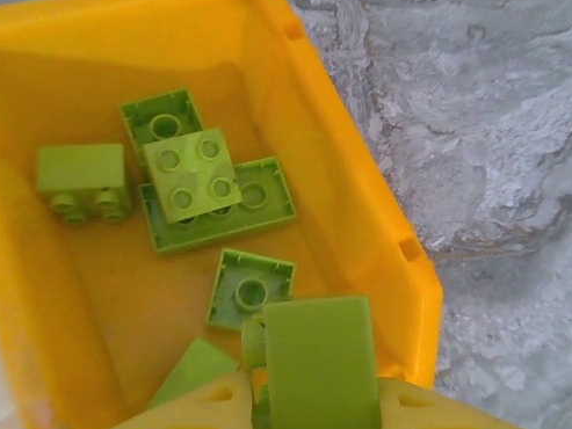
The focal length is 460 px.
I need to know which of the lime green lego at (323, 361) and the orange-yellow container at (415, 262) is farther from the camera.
The orange-yellow container
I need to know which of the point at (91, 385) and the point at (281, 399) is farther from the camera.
The point at (91, 385)
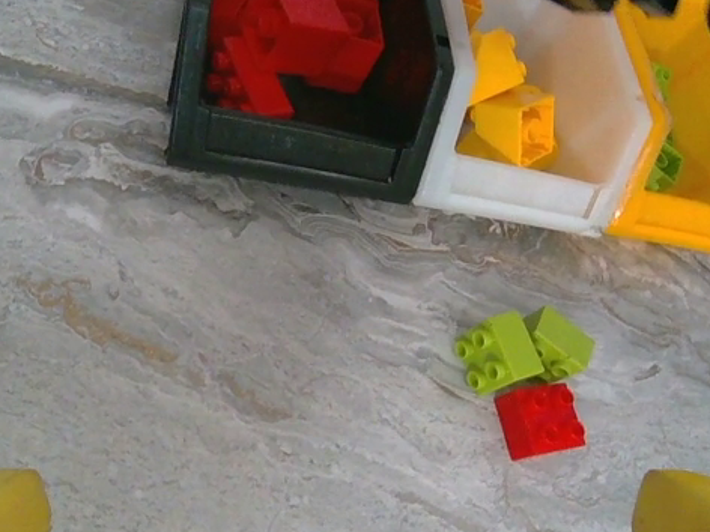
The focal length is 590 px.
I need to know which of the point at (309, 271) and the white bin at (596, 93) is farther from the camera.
The white bin at (596, 93)
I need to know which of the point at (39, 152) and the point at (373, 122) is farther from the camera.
The point at (373, 122)
